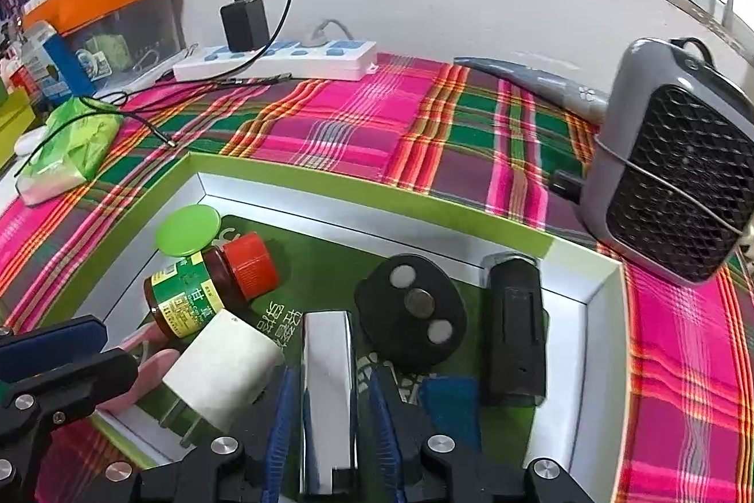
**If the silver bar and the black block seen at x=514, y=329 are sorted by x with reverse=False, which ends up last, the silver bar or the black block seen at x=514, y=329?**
The black block

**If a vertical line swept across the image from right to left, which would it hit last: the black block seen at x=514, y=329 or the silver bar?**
The silver bar

